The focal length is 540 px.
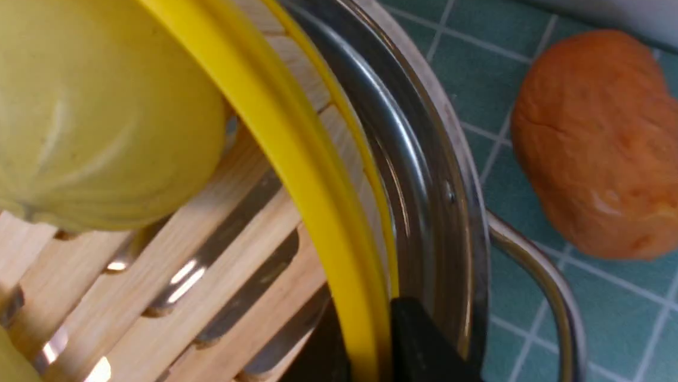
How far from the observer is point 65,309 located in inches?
5.29

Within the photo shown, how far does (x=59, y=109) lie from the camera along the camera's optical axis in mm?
91

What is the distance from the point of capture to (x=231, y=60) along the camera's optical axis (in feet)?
0.242

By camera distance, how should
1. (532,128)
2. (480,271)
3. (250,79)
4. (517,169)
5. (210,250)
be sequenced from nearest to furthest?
(250,79)
(210,250)
(480,271)
(532,128)
(517,169)

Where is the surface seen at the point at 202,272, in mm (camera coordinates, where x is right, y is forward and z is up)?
(-32, 129, -19)

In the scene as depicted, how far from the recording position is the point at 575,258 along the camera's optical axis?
0.795 feet

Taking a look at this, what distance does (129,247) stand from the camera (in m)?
0.129

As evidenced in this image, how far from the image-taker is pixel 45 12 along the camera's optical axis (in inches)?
3.47

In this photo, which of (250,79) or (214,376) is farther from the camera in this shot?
(214,376)

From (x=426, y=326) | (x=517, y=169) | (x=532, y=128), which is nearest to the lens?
(x=426, y=326)

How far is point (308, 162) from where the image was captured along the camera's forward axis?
0.253 ft

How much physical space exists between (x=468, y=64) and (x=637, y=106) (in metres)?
0.084

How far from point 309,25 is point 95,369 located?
0.435 ft

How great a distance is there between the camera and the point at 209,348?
5.28 inches

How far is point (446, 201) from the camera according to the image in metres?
0.188

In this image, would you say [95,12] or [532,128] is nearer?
[95,12]

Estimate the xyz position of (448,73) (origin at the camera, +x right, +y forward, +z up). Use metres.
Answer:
(0.053, 0.261, 0.057)

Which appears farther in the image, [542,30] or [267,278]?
[542,30]

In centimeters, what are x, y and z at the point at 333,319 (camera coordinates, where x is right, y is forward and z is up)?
(-0.1, 10.4, -2.5)

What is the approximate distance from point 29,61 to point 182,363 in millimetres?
80

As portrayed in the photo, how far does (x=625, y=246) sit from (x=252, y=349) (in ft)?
0.487

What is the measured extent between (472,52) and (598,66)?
0.069 m
